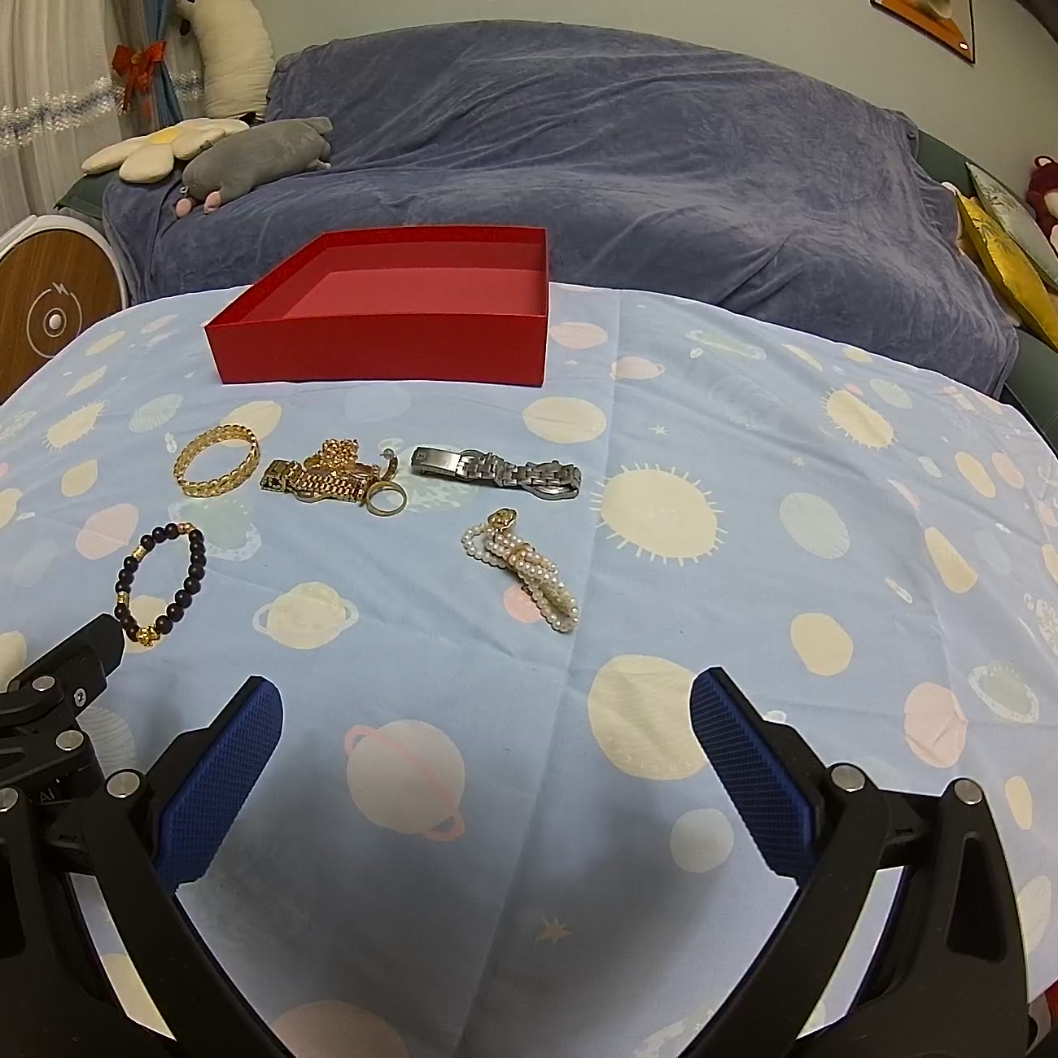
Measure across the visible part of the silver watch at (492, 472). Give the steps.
Real size ≈ 8.7 cm
Edge pixels: (410, 461), (580, 484)
Size in pixels = sqrt((580 - 410)^2 + (484 - 461)^2) = 172 px
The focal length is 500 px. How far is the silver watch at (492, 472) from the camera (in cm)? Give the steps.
Distance = focal length * real size / size in pixels = 500 * 8.7 / 172 = 25.3 cm
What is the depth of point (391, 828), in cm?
14.4
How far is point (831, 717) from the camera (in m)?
0.160
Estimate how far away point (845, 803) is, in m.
0.055
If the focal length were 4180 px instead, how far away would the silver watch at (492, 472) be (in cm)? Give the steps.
Distance = focal length * real size / size in pixels = 4180 * 8.7 / 172 = 211.4 cm
